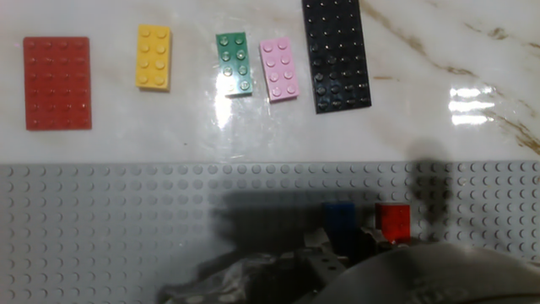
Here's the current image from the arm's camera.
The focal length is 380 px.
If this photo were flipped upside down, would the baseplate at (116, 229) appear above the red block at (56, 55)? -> Yes.
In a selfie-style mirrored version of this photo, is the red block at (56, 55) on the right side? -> Yes.
